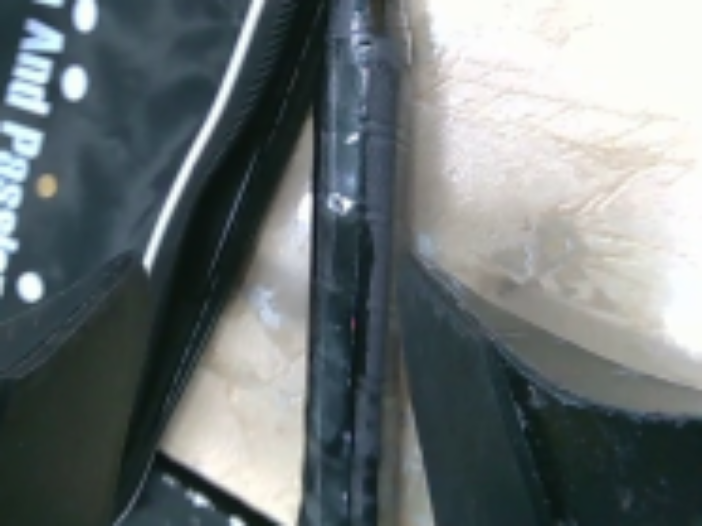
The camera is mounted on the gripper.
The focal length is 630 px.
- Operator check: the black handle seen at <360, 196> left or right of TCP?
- right
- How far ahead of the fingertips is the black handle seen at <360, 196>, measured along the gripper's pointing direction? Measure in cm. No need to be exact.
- 2 cm
